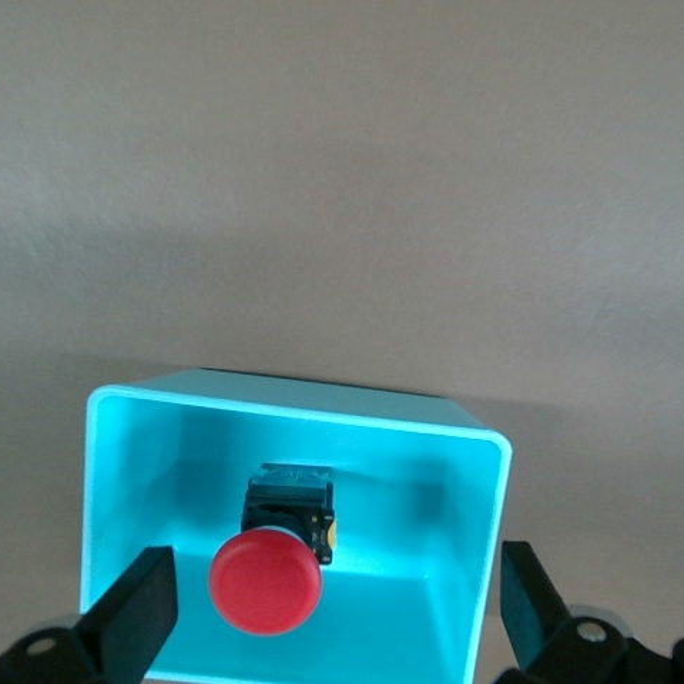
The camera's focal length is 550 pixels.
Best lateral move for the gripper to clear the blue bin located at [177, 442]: right.
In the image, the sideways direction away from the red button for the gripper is right.
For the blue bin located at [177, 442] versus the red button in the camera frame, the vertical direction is up.
